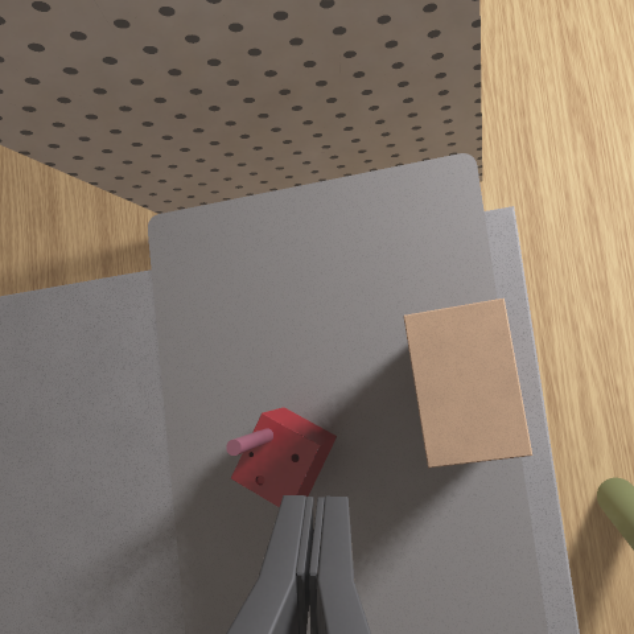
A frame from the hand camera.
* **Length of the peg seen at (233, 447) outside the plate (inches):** 3 inches
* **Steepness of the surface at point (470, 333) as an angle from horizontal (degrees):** 0 degrees
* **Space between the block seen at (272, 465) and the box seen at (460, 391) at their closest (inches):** 4 inches
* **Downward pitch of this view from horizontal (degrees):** 73 degrees
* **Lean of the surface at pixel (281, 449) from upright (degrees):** 90 degrees
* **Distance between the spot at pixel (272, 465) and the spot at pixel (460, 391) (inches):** 9 inches
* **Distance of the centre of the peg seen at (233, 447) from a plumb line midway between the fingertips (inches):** 6 inches
